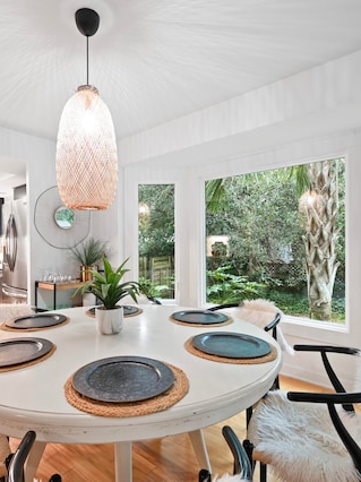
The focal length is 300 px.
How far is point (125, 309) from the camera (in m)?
2.023
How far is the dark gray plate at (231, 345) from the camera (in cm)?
134.3
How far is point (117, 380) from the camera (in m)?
1.011
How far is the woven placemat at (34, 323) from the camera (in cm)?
161.4
